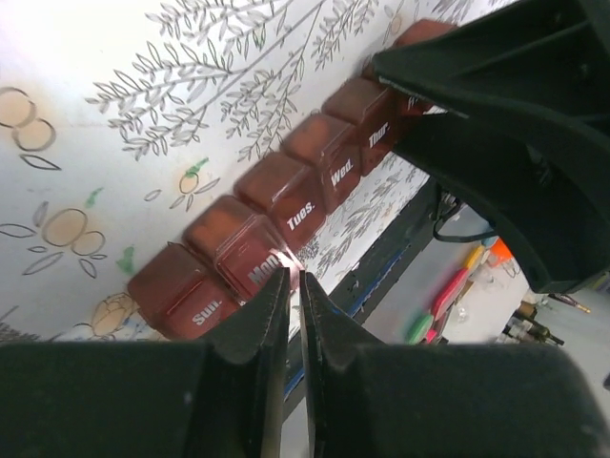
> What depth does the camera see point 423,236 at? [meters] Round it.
0.42 m
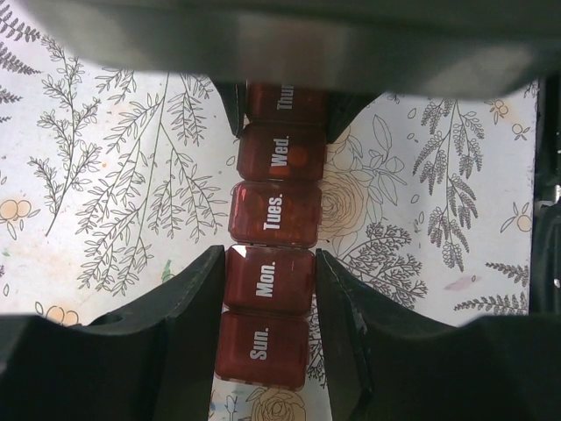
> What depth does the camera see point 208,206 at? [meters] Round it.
0.18 m
